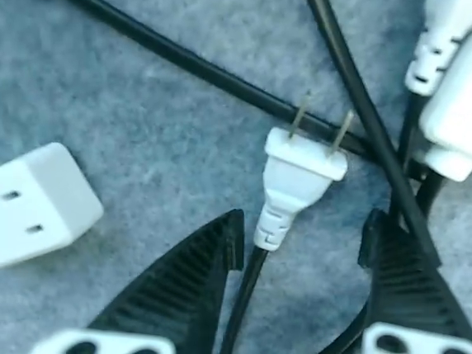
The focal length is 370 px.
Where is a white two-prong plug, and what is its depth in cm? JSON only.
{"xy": [301, 168], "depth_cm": 10.2}
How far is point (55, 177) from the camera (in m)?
0.112
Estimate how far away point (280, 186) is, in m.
0.105
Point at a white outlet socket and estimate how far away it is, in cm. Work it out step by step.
Position in the image: (41, 200)
Opposite edges: (19, 157), (56, 249)
Span in pixels = √((56 − 19)² + (249 − 157)²) = 99 px
Actual span ≈ 3.0 cm
Distance from the camera = focal length × actual span / span in pixels = 370 × 3.0 / 99 = 11.2 cm
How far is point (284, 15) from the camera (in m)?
0.106
